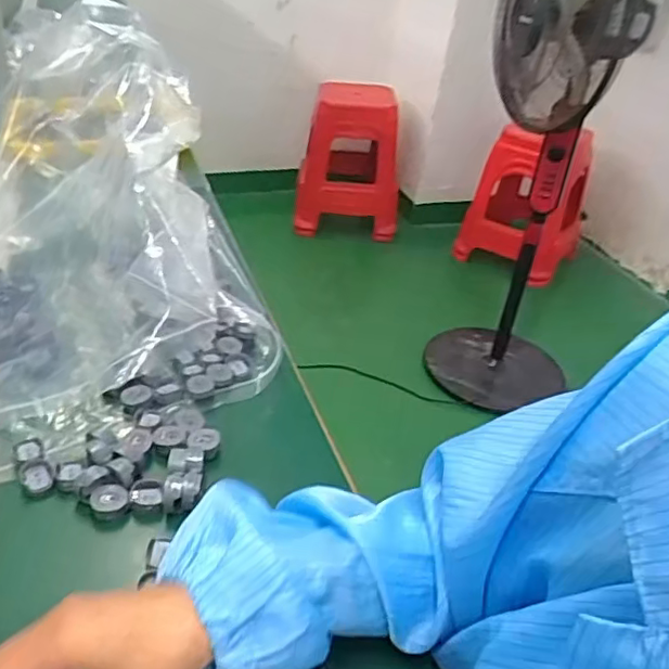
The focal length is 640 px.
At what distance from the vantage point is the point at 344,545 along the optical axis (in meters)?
0.404

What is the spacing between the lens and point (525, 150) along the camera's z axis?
2103 mm

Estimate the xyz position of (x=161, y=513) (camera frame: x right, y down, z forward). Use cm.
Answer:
(-13.8, 14.2, 49.5)

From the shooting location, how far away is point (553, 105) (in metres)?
1.417

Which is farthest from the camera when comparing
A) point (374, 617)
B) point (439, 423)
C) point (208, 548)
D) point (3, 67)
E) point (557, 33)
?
point (439, 423)

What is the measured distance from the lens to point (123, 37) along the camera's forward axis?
757mm

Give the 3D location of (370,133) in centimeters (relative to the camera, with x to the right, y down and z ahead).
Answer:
(12.0, -71.9, 232.9)

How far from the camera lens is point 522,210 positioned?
253.2 centimetres

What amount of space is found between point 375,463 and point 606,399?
4.739ft

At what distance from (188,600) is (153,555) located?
0.125 m

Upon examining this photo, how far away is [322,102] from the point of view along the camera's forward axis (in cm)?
226.4

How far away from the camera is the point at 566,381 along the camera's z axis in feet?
6.562

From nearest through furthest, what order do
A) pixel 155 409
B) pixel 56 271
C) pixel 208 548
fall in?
pixel 208 548, pixel 155 409, pixel 56 271

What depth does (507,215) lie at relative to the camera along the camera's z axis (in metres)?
2.525

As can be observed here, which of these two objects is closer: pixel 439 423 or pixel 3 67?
pixel 3 67

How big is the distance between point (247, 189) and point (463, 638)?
7.824 ft

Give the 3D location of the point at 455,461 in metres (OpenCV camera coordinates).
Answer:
(0.075, 0.080, 0.416)

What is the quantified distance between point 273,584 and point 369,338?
5.911ft

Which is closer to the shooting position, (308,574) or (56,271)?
(308,574)

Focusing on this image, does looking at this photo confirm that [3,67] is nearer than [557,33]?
Yes

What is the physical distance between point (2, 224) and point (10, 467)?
16.10 inches

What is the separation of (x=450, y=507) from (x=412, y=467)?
135.7 centimetres

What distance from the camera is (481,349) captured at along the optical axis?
1884mm
